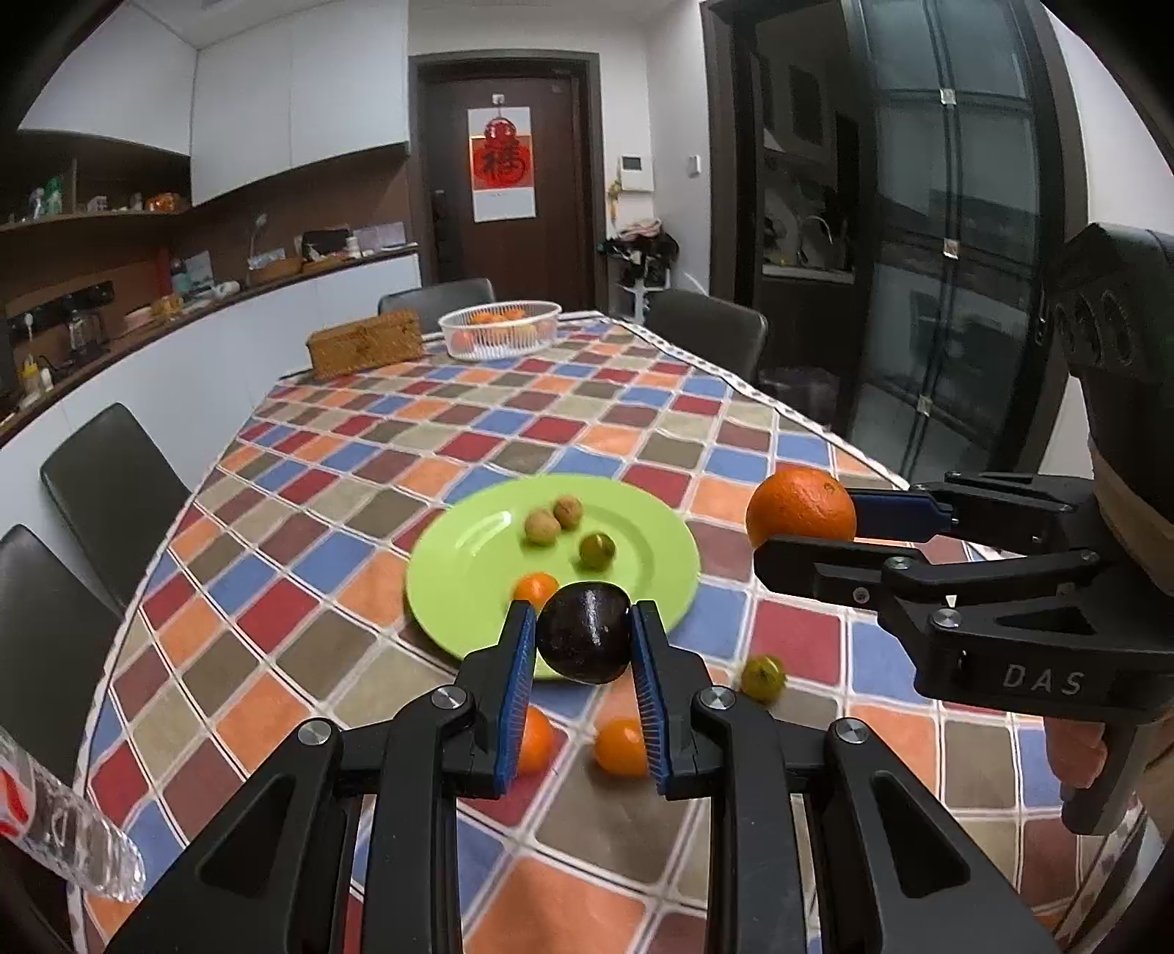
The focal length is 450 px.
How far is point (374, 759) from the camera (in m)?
0.064
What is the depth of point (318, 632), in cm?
29.2
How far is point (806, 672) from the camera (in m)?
0.254
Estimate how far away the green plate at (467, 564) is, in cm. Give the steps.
Physical span ≈ 22.0 cm
Edge pixels: (406, 579), (694, 540)
Apparent span = √((694 − 406)² + (579 − 540)²) = 291 px
Distance = focal length × physical span ÷ apparent span = 450 × 22.0 ÷ 291 = 34.0 cm
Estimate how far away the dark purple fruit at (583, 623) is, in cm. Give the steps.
Physical span ≈ 2.8 cm
Edge pixels: (583, 582), (583, 682)
Apparent span = 682 − 582 = 100 px
Distance = focal length × physical span ÷ apparent span = 450 × 2.8 ÷ 100 = 12.6 cm
